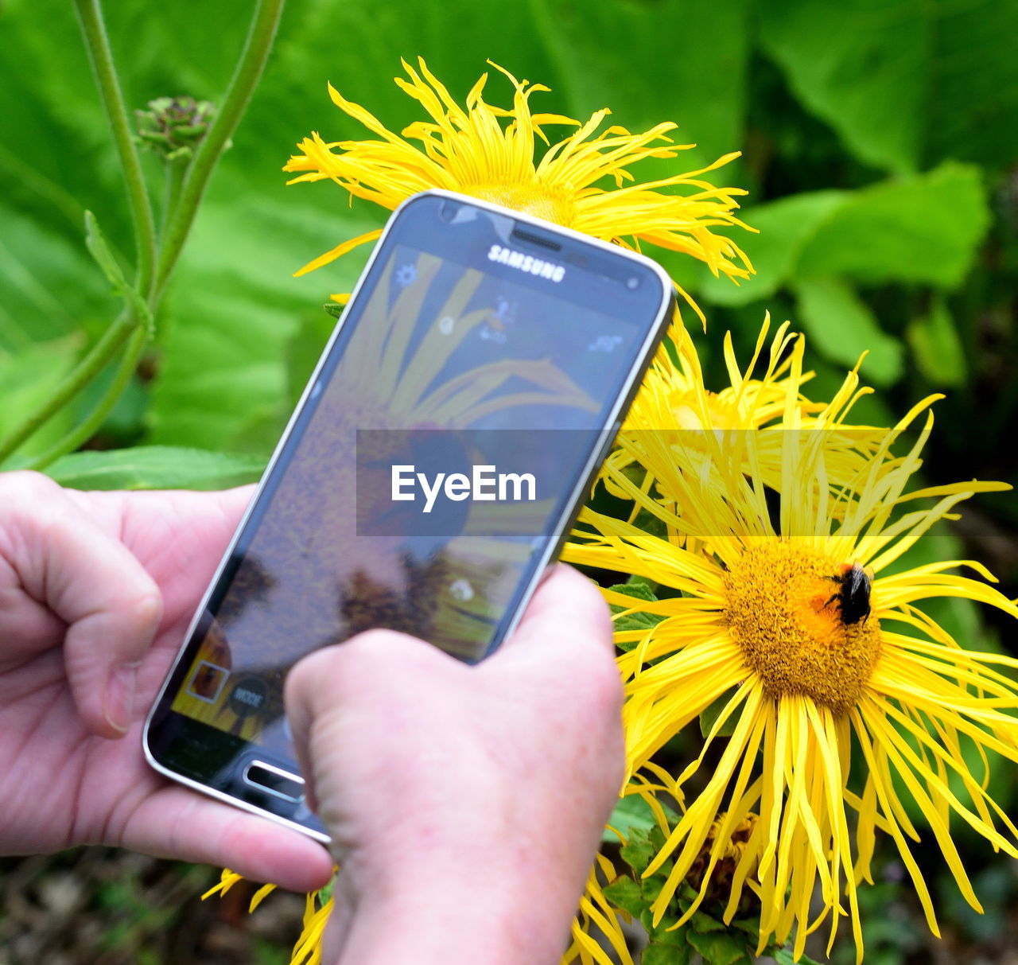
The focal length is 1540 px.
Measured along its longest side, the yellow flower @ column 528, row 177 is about 11.1 centimeters.
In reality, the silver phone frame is 7.0 centimeters wide.
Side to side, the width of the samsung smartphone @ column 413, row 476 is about 6.8 centimeters.
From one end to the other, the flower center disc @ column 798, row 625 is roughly 4.3 centimeters.
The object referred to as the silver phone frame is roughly 15.8 centimeters long.
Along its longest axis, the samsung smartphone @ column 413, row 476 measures 15.8 centimeters.
